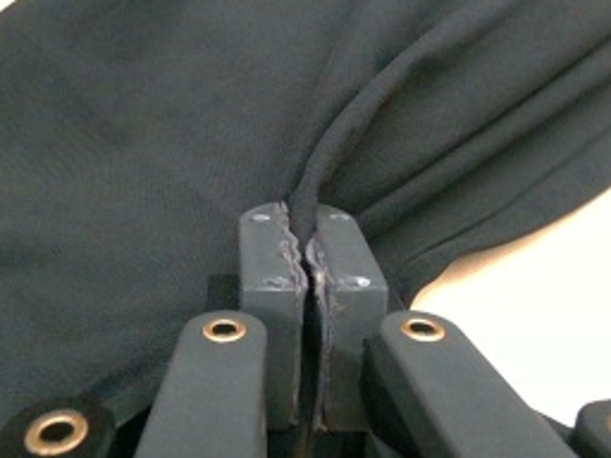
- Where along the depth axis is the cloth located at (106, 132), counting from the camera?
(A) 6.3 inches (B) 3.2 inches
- A
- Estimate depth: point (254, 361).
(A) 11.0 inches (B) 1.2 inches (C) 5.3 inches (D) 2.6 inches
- D
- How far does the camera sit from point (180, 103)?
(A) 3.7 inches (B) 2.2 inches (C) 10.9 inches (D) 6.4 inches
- D
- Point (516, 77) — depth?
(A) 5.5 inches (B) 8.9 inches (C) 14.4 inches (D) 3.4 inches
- A
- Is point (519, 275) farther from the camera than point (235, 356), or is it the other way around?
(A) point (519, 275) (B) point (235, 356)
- A
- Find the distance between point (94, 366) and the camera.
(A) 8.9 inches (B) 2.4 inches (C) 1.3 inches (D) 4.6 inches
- D
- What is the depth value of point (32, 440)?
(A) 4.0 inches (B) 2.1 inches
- B
